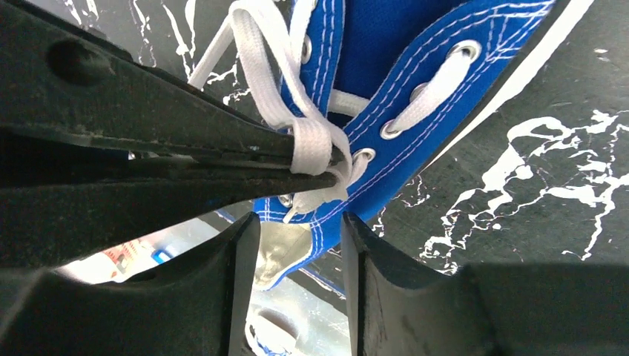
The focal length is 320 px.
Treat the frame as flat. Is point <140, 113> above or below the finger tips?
Above.
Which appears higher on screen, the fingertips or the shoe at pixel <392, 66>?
The shoe at pixel <392, 66>.
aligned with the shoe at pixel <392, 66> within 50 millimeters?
No.
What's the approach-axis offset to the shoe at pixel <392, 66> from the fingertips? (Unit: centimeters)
About 1.3 centimeters.
